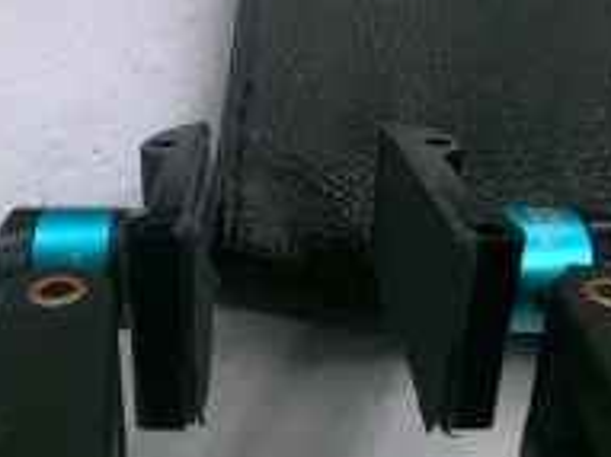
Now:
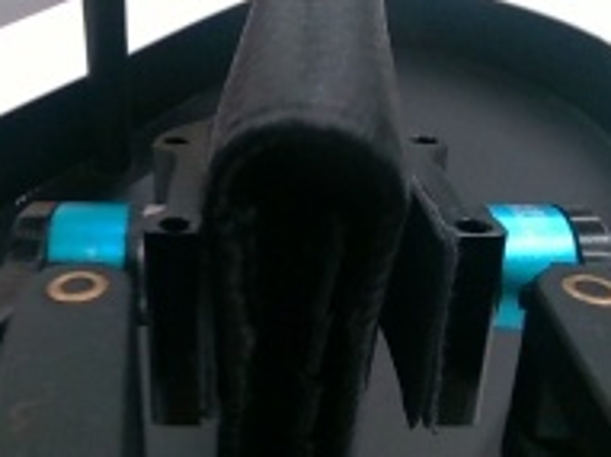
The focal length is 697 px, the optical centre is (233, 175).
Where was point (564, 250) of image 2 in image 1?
on the gripper
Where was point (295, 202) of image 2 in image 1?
moved
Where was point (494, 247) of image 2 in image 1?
on the gripper
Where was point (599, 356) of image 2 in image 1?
on the gripper
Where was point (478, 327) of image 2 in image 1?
on the gripper
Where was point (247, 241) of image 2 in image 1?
on the gripper
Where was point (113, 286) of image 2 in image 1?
on the gripper
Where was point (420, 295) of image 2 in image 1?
on the gripper
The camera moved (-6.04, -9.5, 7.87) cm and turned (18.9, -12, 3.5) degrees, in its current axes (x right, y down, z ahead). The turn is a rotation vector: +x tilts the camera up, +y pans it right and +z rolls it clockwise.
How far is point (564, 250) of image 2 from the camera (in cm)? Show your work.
Match in image 1: it moves with the camera, so can't triangulate
Depth by eye: about 8.0 cm
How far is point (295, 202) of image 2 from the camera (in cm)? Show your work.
Match in image 1: it moved, so can't triangulate
Depth by eye: about 6.5 cm
